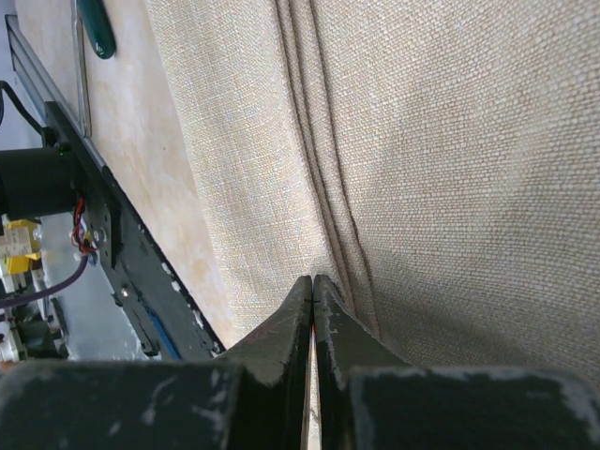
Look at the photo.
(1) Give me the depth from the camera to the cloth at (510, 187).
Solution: 8.9 cm
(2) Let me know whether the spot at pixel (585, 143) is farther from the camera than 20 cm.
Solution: no
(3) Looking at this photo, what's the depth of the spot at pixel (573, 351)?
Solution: 8.6 cm
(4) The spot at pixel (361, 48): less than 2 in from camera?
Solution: no
